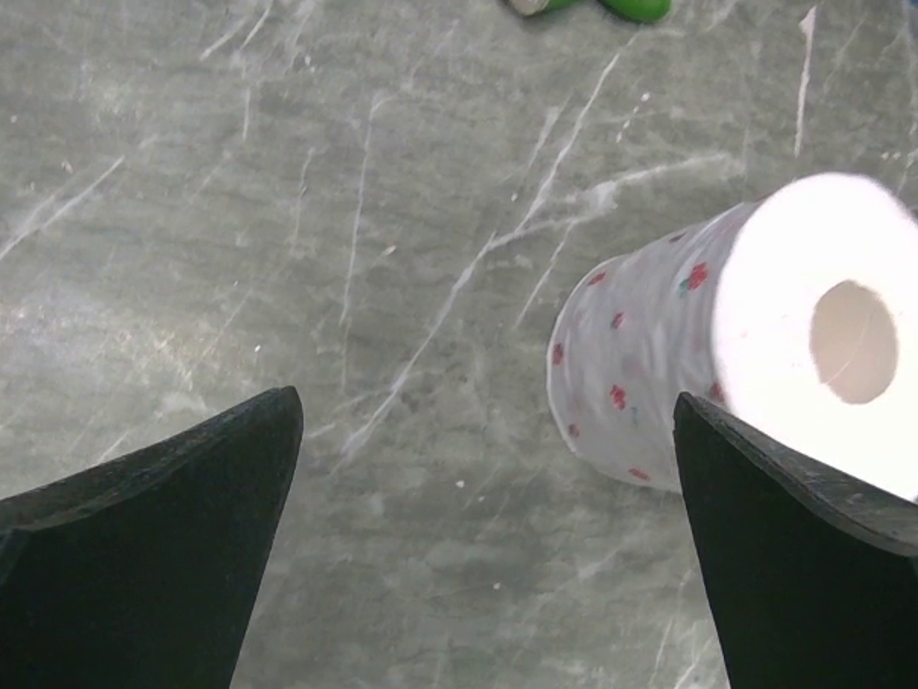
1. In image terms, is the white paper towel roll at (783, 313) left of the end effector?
no
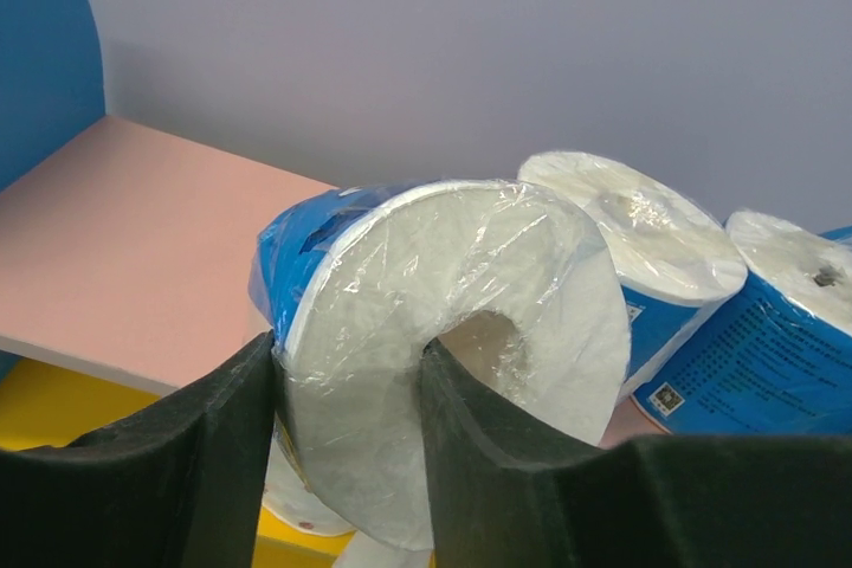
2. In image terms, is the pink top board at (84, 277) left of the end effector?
yes
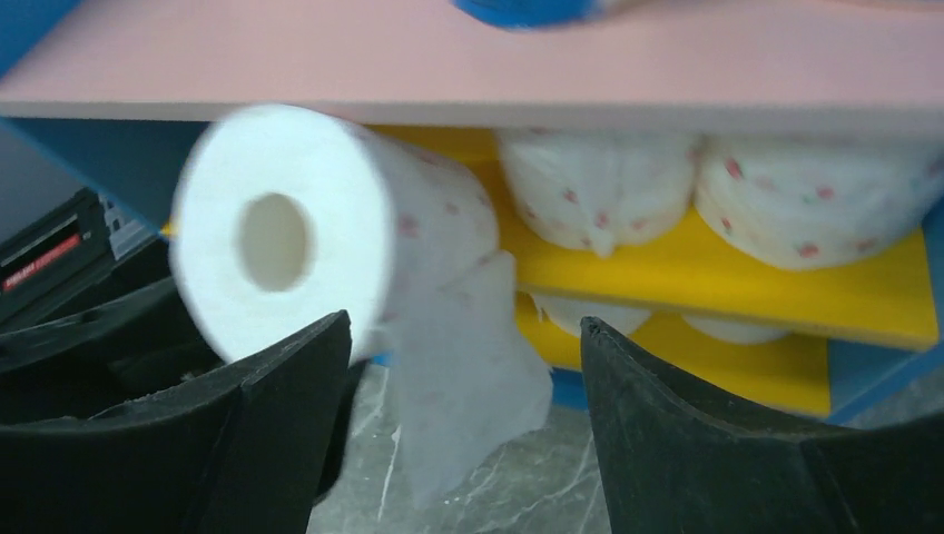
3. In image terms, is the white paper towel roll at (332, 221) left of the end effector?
yes
